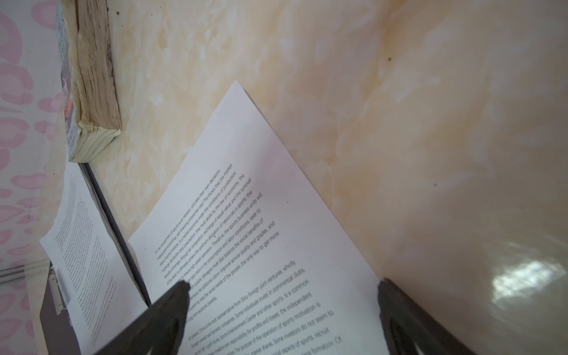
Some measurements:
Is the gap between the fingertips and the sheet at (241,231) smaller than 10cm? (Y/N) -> Y
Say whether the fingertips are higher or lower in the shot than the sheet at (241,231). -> lower
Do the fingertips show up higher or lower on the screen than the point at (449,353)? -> higher
